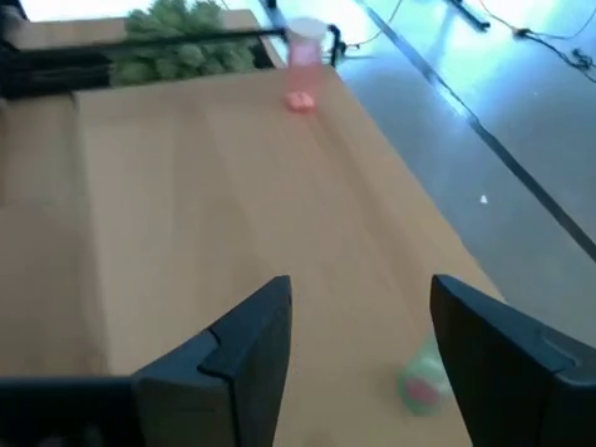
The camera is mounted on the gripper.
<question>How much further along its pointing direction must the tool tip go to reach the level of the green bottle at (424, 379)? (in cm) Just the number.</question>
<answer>5.2</answer>
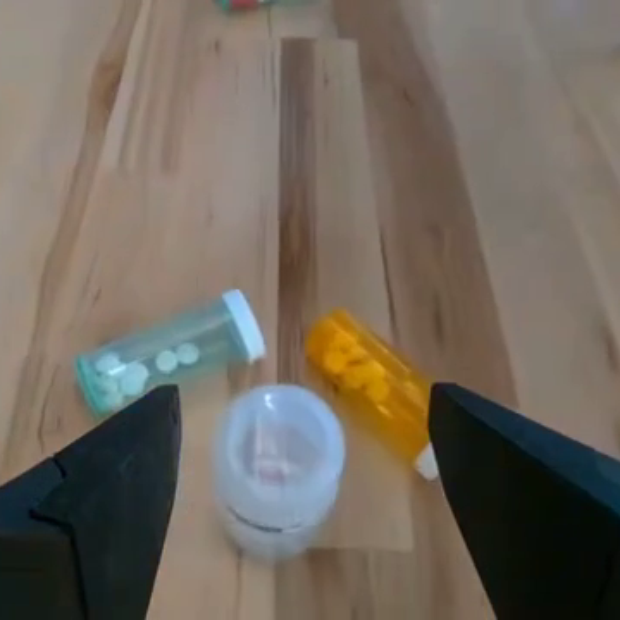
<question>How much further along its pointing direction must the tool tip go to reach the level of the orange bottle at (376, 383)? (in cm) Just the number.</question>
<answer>7.8</answer>
